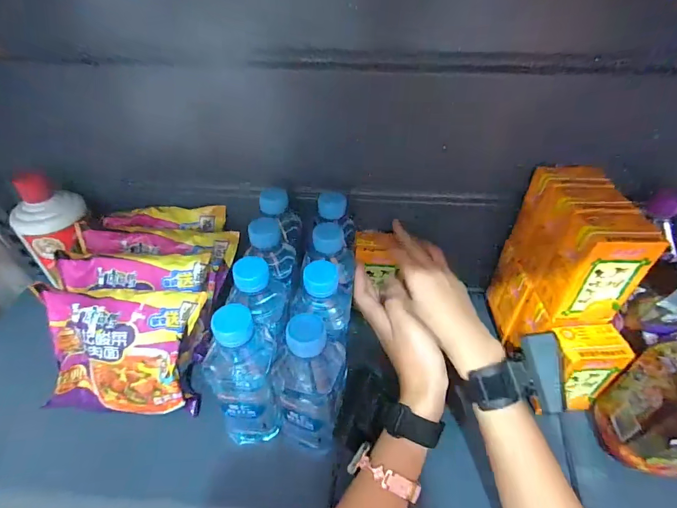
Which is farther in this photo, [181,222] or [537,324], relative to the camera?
[181,222]

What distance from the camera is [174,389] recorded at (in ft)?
1.32

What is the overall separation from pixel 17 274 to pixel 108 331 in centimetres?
33.1

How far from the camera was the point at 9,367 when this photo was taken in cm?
48.8

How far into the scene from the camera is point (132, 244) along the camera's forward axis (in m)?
0.46

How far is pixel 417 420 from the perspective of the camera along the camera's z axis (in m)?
0.34

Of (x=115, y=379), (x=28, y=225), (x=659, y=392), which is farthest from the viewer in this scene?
(x=28, y=225)

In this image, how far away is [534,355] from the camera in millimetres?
351

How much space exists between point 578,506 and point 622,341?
0.517 feet

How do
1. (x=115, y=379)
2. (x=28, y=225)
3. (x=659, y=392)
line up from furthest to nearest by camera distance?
1. (x=28, y=225)
2. (x=115, y=379)
3. (x=659, y=392)

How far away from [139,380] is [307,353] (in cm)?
21.5

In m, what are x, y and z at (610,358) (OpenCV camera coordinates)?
(0.263, 0.101, 0.369)

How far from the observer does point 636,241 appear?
33.0 centimetres

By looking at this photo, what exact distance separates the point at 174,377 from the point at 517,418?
1.100 feet

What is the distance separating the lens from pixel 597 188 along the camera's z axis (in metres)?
0.39

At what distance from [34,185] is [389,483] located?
501mm

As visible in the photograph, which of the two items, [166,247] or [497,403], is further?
[166,247]

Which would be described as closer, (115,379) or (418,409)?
(418,409)

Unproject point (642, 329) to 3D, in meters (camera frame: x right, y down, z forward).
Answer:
(0.297, 0.073, 0.373)

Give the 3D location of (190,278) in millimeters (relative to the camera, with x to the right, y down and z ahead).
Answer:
(-166, 28, 429)

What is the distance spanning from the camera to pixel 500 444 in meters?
0.34

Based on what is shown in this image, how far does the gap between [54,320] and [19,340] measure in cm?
18.3

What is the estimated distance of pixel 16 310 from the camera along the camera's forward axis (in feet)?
1.66
